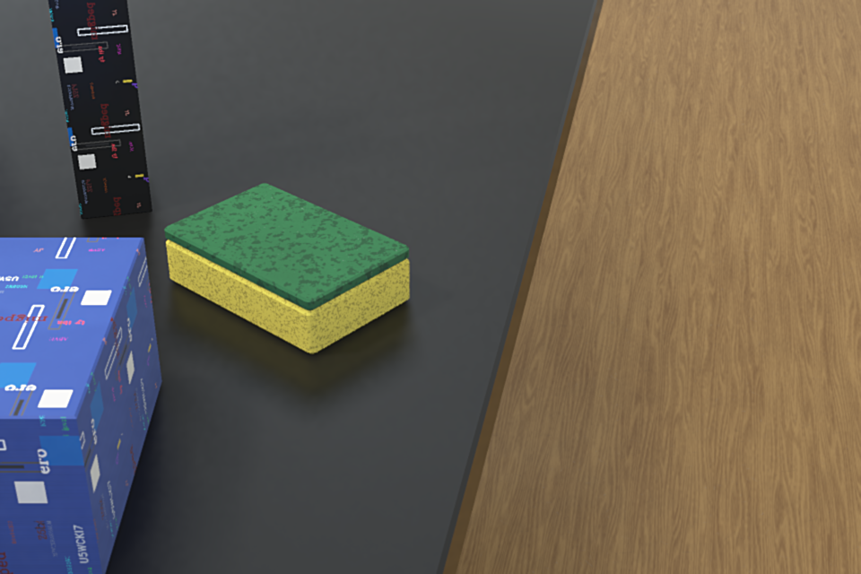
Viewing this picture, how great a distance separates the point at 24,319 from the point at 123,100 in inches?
8.72

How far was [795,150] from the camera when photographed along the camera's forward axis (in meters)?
2.292

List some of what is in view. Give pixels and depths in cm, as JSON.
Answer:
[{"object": "sponge", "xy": [289, 265], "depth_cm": 62.3}]

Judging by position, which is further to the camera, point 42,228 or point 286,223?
point 42,228

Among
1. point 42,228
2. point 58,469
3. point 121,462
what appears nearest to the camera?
point 58,469

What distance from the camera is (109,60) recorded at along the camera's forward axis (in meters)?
0.684

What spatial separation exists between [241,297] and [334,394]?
76 mm

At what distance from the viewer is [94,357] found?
482mm

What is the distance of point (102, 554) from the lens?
48.8cm

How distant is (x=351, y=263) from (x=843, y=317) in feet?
4.438

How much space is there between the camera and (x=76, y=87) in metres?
0.688

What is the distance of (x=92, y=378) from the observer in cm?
47.4

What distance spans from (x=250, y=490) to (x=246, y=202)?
19.0 cm

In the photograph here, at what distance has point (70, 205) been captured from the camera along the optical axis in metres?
0.739

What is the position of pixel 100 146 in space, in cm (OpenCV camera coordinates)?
(-17.1, -7.3, 70.6)

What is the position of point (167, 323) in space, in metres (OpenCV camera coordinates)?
(-0.123, 0.017, 0.637)

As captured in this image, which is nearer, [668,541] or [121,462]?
[121,462]

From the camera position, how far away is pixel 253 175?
77.0 centimetres
